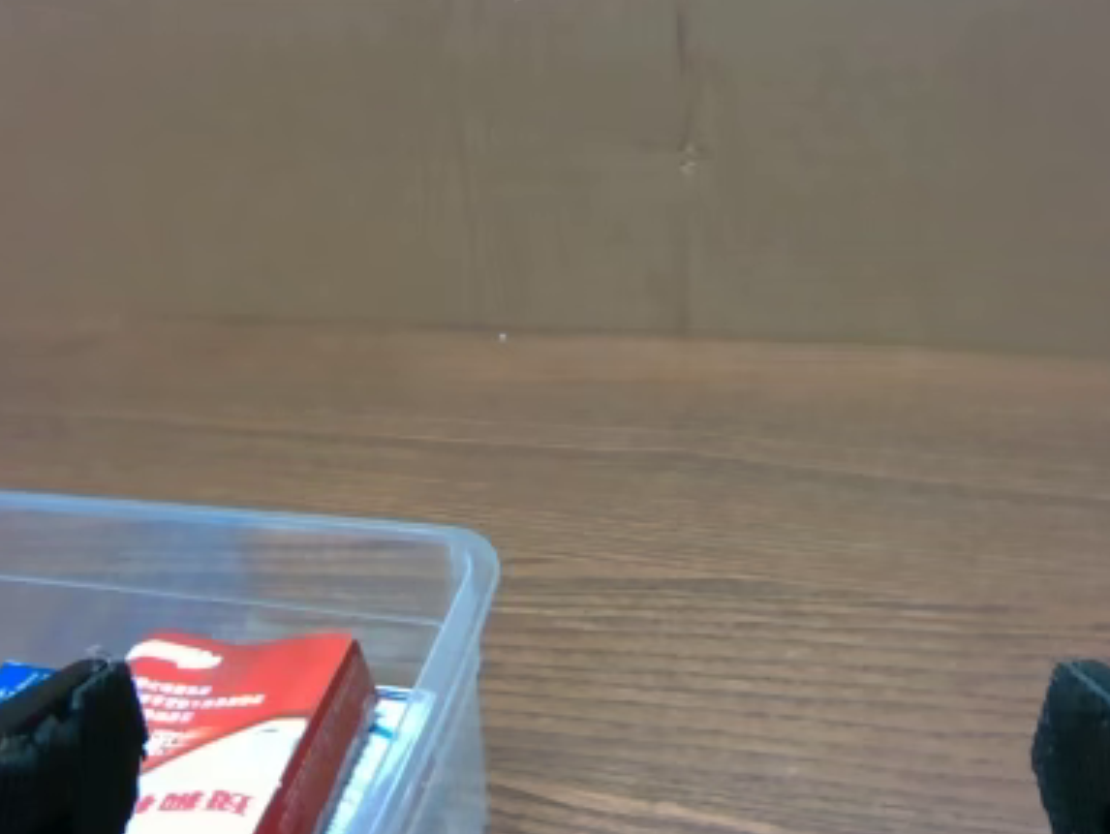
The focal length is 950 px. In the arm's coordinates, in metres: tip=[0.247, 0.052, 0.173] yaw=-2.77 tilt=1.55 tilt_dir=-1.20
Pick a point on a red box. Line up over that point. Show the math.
Red box: at (251, 719)
Spot straight below the gripper: below the picture
Error right in the picture: about -0.093 m
Error up in the picture: about 0.113 m
Picture right, in the arm's axes = (cos(yaw), sin(yaw)) = (cos(-2.77), sin(-2.77)) = (-0.932, -0.363)
Picture up, in the arm's axes = (-sin(yaw), cos(yaw)) = (0.363, -0.932)
Move = error right * picture right + error up * picture up = -0.093 * (-0.932, -0.363) + 0.113 * (0.363, -0.932) = (0.128, -0.072) m
Goal = tip + move = (0.247, 0.052) + (0.128, -0.072) = (0.375, -0.020) m
Distance to move = sqrt(0.128^2 + (-0.072)^2) = 0.147 m
Lined up before the move (within 0.02 m)? 0.147 >= 0.02, so no
